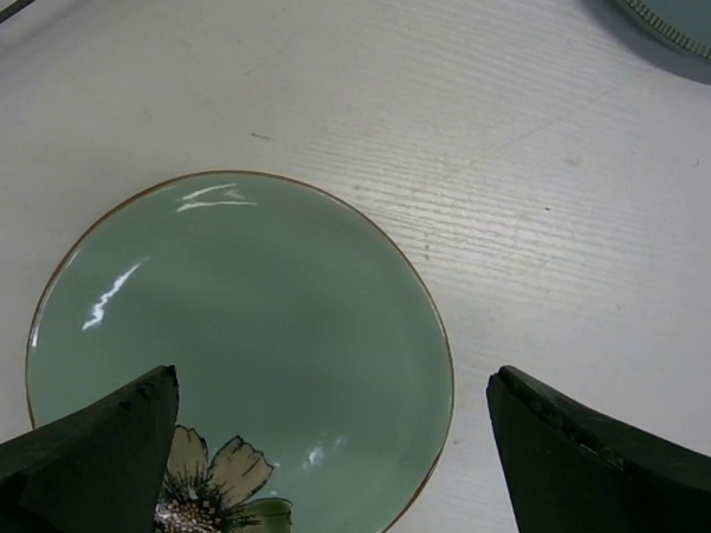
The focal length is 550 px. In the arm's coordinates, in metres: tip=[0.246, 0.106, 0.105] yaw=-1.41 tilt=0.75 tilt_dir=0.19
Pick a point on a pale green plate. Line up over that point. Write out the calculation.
Pale green plate: at (299, 328)
Spot straight below the gripper: (340, 315)
Error right in the image ≈ -0.020 m
Error up in the image ≈ -0.006 m
Image right, in the arm's axes = (cos(yaw), sin(yaw)) = (cos(-1.41), sin(-1.41)) = (0.160, -0.987)
Image up, in the arm's axes = (-sin(yaw), cos(yaw)) = (0.987, 0.160)
Move = error right × image right + error up × image up = -0.020 × (0.160, -0.987) + (-0.006) × (0.987, 0.160) = (-0.009, 0.019) m
Target = tip + move = (0.246, 0.106) + (-0.009, 0.019) = (0.237, 0.125) m
Length of the move = √((-0.009)² + 0.019²) = 0.021 m
Lined up already (within 0.02 m)? 0.021 ≥ 0.02, so no
